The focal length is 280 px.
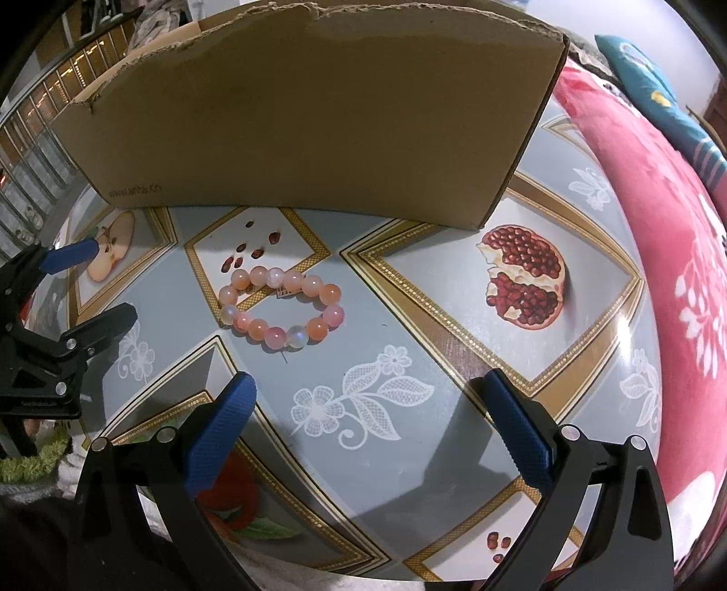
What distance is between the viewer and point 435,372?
114mm

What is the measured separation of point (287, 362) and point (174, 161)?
126 mm

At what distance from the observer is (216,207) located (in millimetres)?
151

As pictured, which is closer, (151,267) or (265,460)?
(265,460)

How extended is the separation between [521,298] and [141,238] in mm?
243

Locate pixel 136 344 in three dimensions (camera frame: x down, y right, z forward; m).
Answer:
(0.026, -0.134, 0.115)

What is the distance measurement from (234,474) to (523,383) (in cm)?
13.4

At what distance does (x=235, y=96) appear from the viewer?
0.258ft

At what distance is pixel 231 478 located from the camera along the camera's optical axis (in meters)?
0.093

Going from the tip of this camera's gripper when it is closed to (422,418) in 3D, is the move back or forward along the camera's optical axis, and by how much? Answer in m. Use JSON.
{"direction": "back", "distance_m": 0.023}

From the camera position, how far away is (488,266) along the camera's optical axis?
0.439ft

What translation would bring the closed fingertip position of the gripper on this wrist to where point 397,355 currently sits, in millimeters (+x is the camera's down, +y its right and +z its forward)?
(-13, 10, -12)

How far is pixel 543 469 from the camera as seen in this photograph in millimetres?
55

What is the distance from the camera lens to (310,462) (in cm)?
9.8

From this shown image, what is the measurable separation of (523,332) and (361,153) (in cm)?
10.8

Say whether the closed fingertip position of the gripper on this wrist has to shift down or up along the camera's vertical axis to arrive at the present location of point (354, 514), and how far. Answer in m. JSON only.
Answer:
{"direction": "down", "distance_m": 0.052}

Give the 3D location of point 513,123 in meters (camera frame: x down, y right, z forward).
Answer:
(-0.064, 0.051, 0.077)

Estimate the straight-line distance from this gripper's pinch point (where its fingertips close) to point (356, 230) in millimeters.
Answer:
74

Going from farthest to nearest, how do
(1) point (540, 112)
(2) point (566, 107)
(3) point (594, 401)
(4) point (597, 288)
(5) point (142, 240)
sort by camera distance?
(2) point (566, 107), (5) point (142, 240), (4) point (597, 288), (3) point (594, 401), (1) point (540, 112)

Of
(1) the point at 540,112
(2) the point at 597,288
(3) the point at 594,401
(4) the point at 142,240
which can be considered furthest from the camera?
(4) the point at 142,240

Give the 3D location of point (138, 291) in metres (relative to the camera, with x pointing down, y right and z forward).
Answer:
(-0.005, -0.145, 0.129)

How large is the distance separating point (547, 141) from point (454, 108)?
15.4cm

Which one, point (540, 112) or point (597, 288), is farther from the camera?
point (597, 288)

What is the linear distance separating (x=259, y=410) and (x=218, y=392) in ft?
0.074

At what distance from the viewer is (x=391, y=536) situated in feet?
0.279

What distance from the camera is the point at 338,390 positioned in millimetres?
111

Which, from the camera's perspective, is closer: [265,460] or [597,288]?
[265,460]
